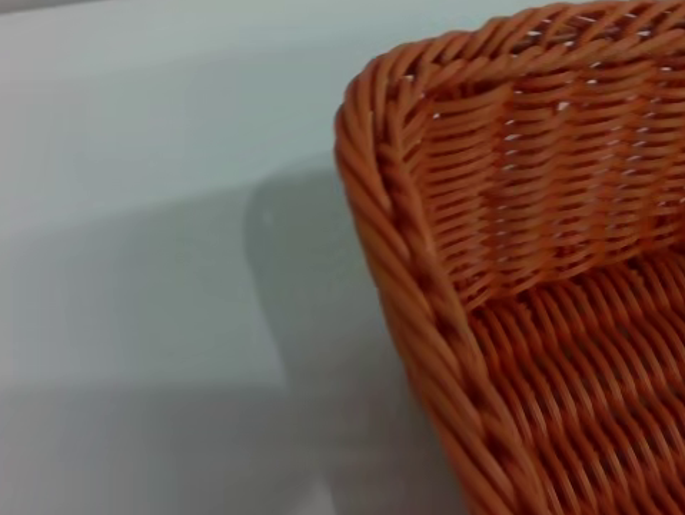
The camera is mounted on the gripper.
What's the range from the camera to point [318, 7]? 0.372 m from the camera.
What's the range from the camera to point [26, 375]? 0.266 m from the camera.
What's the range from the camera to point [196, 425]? 0.267 m from the camera.
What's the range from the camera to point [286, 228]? 0.311 m from the camera.
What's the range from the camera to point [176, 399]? 0.271 m from the camera.
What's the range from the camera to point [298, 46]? 0.359 m from the camera.
